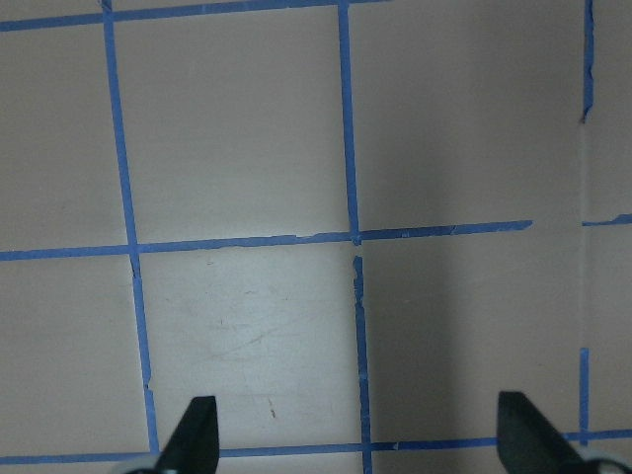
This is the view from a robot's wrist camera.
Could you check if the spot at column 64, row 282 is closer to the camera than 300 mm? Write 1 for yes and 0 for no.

0

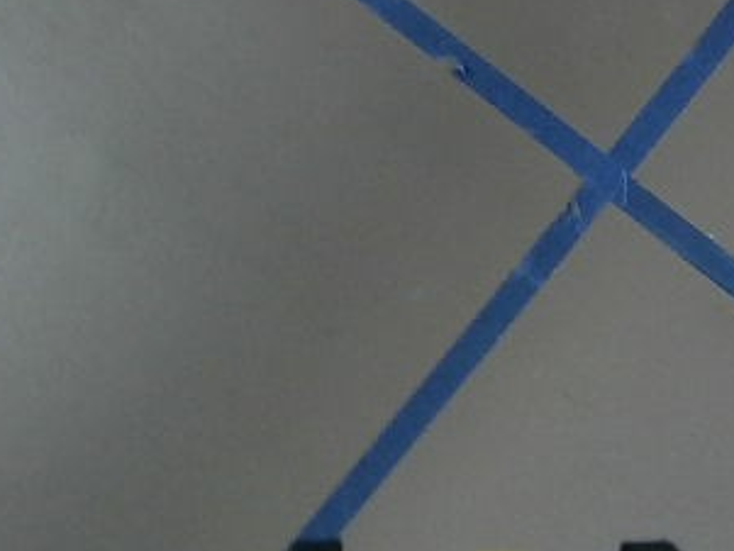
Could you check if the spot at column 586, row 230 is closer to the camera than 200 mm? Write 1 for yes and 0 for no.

0

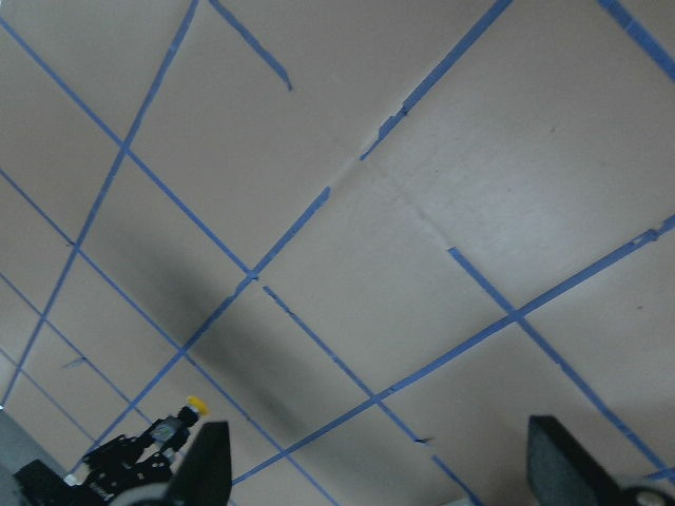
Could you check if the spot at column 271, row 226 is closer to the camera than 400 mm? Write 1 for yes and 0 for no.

0

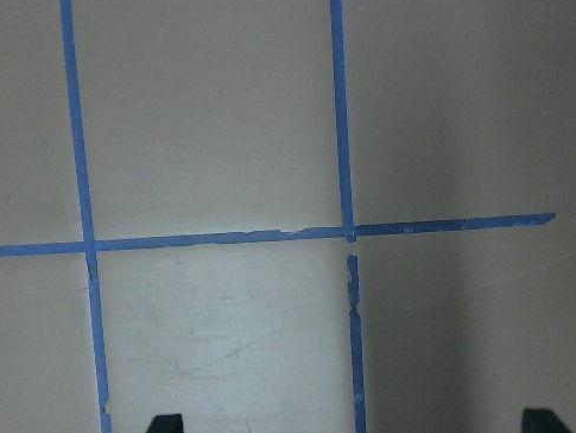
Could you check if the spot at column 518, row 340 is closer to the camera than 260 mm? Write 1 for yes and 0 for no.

0

